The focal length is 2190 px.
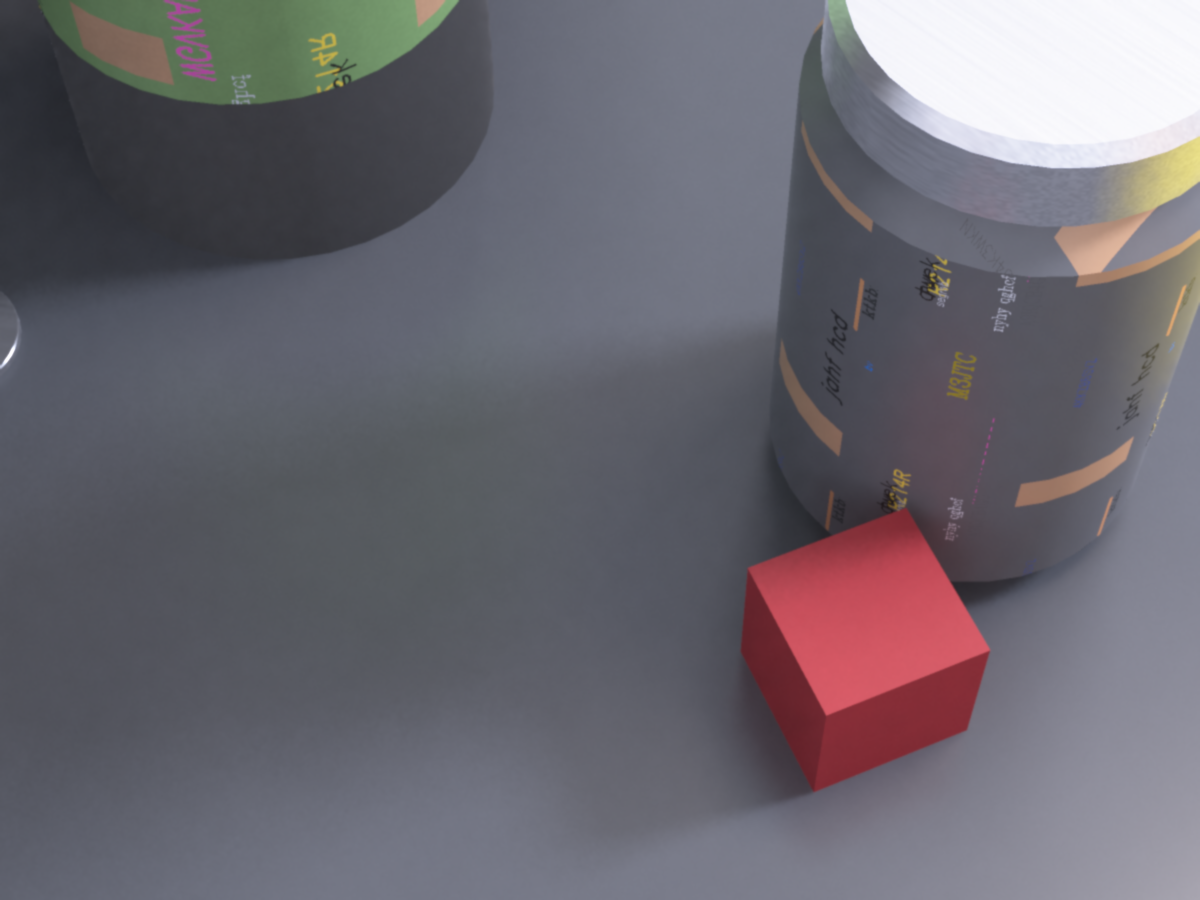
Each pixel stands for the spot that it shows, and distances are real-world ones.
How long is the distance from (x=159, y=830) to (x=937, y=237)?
14.4 cm

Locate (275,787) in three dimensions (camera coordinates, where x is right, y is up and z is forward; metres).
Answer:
(-0.049, -0.050, 0.327)

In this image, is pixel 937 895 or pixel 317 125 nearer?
pixel 937 895

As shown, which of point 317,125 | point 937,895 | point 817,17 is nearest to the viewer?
point 937,895

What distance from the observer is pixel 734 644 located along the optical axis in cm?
33.9

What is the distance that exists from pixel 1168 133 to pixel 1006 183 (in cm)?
2.0

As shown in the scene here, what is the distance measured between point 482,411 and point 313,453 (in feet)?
0.094

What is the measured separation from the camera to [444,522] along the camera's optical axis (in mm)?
352

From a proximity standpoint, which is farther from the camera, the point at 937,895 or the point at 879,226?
the point at 937,895

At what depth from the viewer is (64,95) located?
403mm

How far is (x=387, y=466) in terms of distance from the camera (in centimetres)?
35.8

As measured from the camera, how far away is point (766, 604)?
1.029 ft

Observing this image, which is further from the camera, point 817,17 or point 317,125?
point 817,17

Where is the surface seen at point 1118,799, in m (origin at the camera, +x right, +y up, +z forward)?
(0.077, -0.052, 0.324)

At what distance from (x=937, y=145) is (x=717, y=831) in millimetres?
112

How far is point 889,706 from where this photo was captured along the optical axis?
1.018ft

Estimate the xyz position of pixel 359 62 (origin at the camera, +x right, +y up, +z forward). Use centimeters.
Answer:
(-3.8, 6.2, 34.8)

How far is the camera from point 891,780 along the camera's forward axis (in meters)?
0.326

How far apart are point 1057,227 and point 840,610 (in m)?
0.069

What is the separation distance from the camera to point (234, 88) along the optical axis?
1.132ft

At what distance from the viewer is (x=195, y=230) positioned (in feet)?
1.241

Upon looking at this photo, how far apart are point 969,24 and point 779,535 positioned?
10.5 cm

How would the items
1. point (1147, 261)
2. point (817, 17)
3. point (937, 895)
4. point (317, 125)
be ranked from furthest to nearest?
point (817, 17)
point (317, 125)
point (937, 895)
point (1147, 261)
